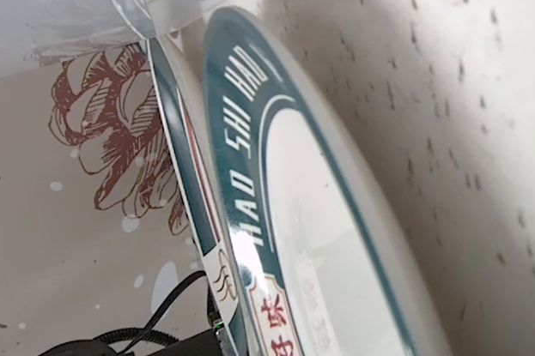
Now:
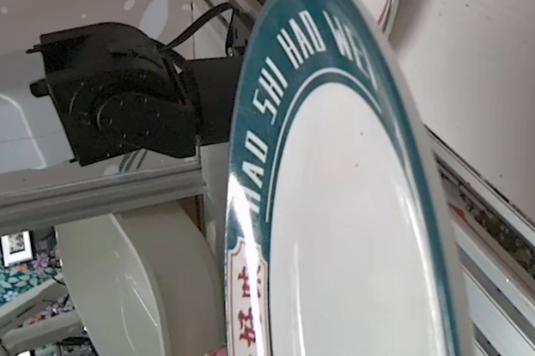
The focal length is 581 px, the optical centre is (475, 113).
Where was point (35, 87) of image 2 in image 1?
out of view
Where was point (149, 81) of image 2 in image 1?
out of view
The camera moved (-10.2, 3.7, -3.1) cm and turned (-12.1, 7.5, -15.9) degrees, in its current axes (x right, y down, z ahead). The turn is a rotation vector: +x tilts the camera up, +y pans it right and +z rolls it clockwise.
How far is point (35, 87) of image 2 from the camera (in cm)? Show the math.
Same point in image 1: out of view, so can't triangulate
Depth ≈ 34.9 cm
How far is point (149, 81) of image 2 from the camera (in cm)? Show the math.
Same point in image 1: out of view, so can't triangulate
Depth ≈ 37.6 cm
